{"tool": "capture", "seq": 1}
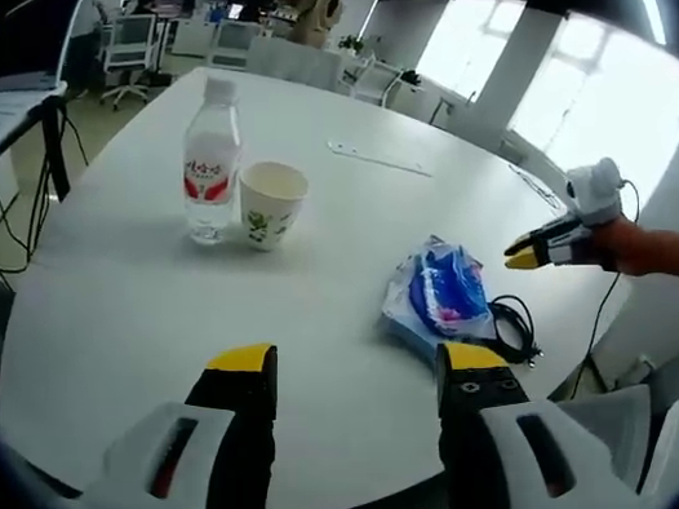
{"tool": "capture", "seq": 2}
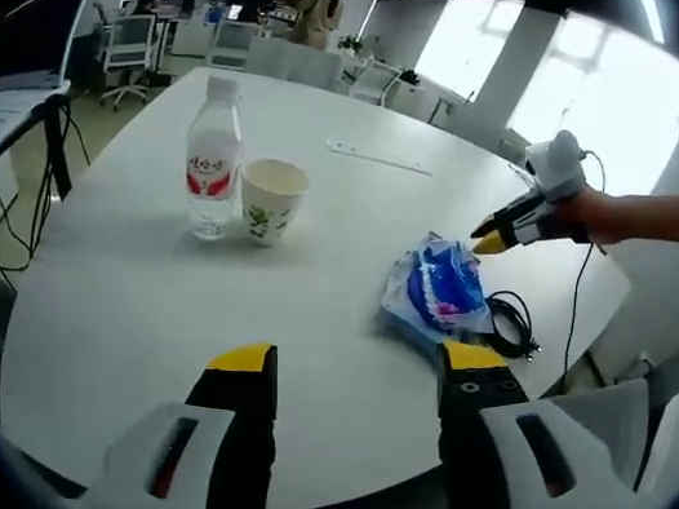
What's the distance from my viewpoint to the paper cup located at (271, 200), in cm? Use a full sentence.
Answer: The distance between the camera and the paper cup located at (271, 200) comes out to 25.7 centimeters.
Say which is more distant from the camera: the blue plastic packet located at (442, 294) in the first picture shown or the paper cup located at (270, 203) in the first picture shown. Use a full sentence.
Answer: Checking the blue plastic packet located at (442, 294) in the first picture shown against the paper cup located at (270, 203) in the first picture shown, the farther from the camera turns out to be the blue plastic packet.
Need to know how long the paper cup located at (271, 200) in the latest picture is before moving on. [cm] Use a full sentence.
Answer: The maximum extent of the paper cup located at (271, 200) in the latest picture is roughly 9.4 centimeters.
